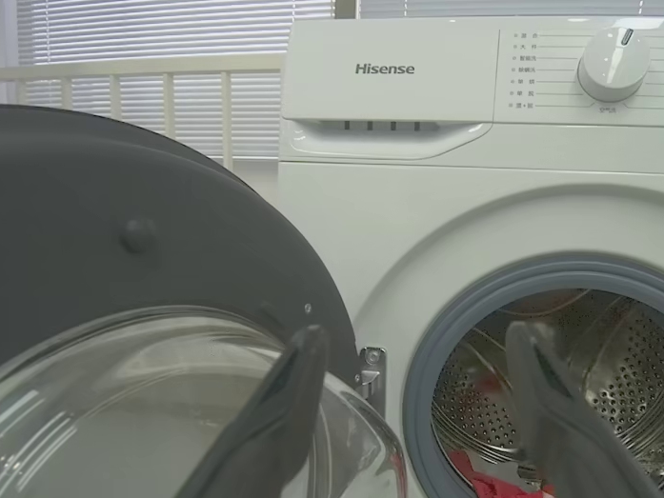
Prompt: I want to know how far the washing machine at pixel 625,207 is from the camera. (in millimetres) A rough figure will do.
Response: About 356 millimetres from the camera.

Prompt: how far is it the spot at pixel 416,257 to the washing machine at pixel 625,207
(in millimetres) A rough figure will do.
Response: Roughly 186 millimetres.

Prompt: Tell me the distance from the viewpoint to the spot at pixel 579,207. (in millimetres) A rough figure will do.
Response: Its depth is about 368 millimetres.

Prompt: Quick one: the spot at pixel 416,257 or the spot at pixel 135,4, which is farther out from the camera?
Response: The spot at pixel 135,4 is deeper.

Prompt: Does the spot at pixel 107,28 appear closer to the camera than the spot at pixel 380,4 in this picture?
Response: no

Prompt: The spot at pixel 76,89 is how far from the camera (millimetres)? A rough figure will do.
Response: Somewhere near 1254 millimetres.

Prompt: What depth does the camera see the spot at pixel 465,182 at (millimetres)? A rough figure will do.
Response: It's 385 millimetres away.

Prompt: How far off is the spot at pixel 579,207 from the spot at pixel 380,4 (millimetres)? A rough figure will do.
Response: My estimate is 873 millimetres.

